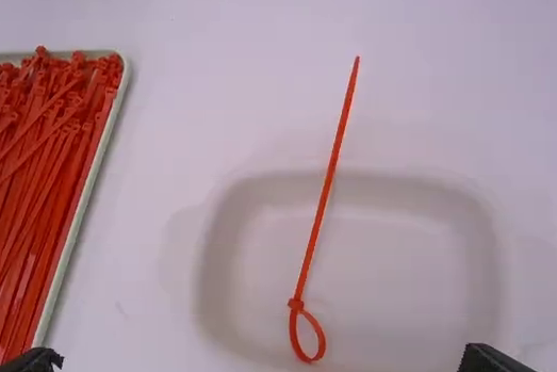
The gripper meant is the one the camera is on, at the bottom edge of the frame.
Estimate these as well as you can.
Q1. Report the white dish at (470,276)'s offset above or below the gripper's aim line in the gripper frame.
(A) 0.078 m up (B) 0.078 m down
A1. B

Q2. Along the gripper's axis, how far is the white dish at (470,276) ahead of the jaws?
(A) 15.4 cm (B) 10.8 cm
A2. A

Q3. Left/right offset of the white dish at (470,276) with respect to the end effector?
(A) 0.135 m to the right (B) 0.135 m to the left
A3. A

